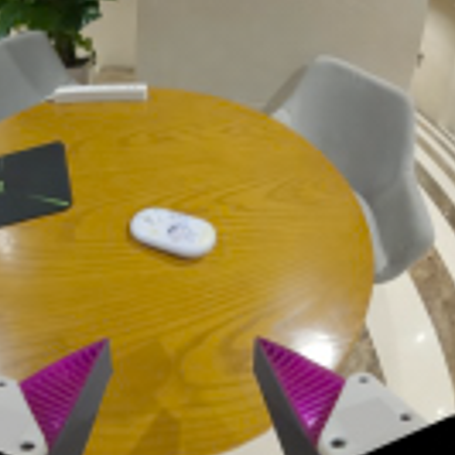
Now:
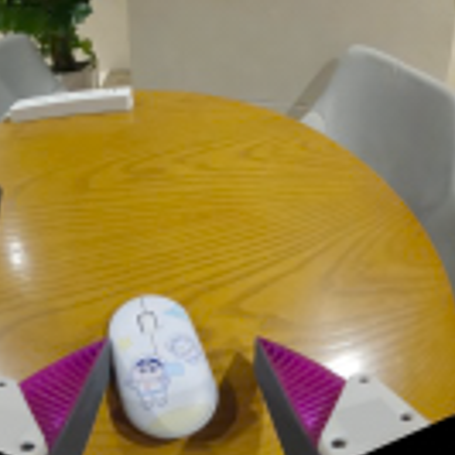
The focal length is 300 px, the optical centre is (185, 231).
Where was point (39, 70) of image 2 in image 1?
[54, 63]
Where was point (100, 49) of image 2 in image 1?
[99, 47]
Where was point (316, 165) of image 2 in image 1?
[271, 141]
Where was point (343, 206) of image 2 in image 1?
[285, 163]
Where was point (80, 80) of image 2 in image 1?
[81, 74]
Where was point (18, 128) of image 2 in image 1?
[61, 107]
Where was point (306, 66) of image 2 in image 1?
[279, 72]
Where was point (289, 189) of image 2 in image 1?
[250, 152]
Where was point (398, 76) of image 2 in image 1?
[357, 82]
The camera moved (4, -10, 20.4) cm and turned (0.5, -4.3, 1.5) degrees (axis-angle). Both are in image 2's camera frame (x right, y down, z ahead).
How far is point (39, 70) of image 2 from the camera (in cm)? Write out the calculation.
Match in image 1: (54, 63)
Lens distortion: too large to triangulate
Depth by eye ≈ 90.1 cm
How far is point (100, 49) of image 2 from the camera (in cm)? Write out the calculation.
Match in image 1: (99, 47)
Lens distortion: too large to triangulate
Depth by eye ≈ 314.9 cm
